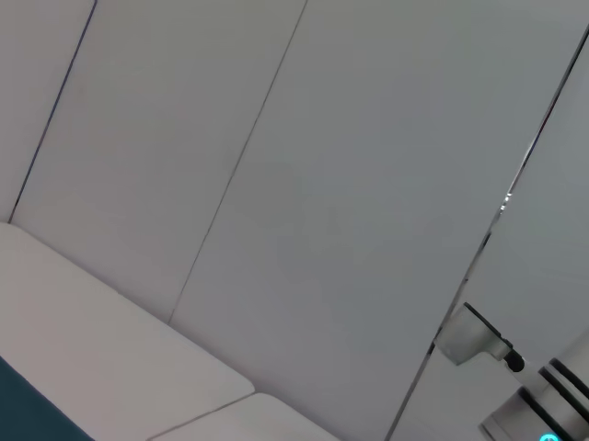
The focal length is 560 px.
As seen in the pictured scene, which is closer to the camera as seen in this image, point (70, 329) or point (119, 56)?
point (70, 329)

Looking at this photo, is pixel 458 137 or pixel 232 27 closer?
pixel 458 137

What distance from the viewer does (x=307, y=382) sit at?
2.706 feet

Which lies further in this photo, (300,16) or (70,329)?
(300,16)

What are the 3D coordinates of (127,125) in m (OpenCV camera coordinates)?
(-0.278, -0.171, 0.972)

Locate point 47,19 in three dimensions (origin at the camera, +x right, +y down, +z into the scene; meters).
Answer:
(-0.403, -0.343, 0.946)

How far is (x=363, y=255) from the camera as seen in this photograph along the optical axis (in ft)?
2.637

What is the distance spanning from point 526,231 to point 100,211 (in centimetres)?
68.6

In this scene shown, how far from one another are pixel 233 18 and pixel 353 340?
21.23 inches

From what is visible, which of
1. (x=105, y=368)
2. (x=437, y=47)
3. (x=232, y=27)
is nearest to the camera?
(x=105, y=368)

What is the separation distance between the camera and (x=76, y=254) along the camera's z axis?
99.9 cm

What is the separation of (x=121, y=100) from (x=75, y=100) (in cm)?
9.8

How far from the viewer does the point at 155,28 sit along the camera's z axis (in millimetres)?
959

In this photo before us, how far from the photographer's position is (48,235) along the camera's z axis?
3.359 feet

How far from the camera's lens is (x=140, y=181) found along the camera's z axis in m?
0.957

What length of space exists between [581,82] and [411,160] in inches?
8.99

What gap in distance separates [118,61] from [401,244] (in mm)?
588

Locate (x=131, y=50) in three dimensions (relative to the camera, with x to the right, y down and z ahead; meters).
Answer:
(-0.272, -0.300, 0.976)

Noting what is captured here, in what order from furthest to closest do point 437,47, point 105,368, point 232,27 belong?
1. point 232,27
2. point 437,47
3. point 105,368

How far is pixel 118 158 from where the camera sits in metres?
0.976

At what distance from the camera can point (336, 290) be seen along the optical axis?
2.678ft

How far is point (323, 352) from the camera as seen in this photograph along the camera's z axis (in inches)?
32.24

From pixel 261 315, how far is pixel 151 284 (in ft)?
0.681
